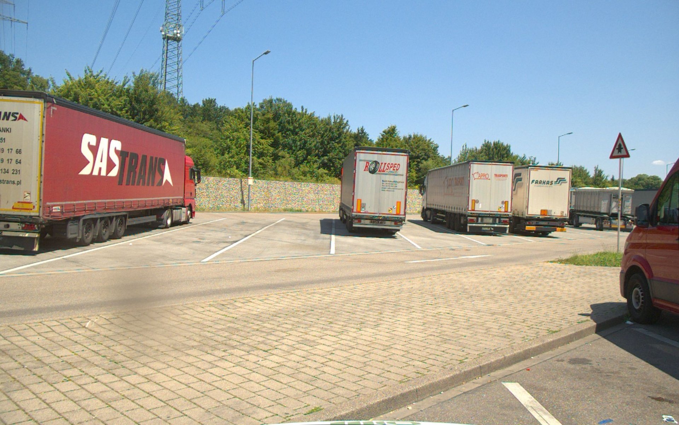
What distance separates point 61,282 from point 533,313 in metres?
8.60

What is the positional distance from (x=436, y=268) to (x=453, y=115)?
56989 millimetres

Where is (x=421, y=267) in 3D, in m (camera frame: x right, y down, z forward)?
(1.92, 1.41, 14.39)

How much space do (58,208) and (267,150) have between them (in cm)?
3807

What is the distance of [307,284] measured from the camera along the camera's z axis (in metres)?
10.9

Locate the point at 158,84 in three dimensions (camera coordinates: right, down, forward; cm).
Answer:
(-1539, -976, 4703)

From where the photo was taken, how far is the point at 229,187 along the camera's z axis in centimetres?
4743

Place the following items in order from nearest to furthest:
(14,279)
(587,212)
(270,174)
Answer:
(14,279) < (587,212) < (270,174)

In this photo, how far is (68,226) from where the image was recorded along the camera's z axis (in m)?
16.3

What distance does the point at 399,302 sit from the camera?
844 centimetres

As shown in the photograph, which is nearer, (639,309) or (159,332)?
(159,332)

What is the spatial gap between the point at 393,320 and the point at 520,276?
227 inches

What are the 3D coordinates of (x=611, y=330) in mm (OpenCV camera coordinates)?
(3480, 1510, 7457)

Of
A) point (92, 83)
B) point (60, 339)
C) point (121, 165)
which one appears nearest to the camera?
point (60, 339)

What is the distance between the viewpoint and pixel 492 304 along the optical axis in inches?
338

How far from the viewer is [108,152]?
1864 cm

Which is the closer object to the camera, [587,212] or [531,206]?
[531,206]

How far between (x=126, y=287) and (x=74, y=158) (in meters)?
7.65

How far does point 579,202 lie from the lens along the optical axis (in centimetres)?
5057

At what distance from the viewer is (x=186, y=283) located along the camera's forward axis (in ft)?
36.0

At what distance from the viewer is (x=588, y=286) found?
10689mm

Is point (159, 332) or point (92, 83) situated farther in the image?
point (92, 83)

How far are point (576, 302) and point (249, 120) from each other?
48677mm
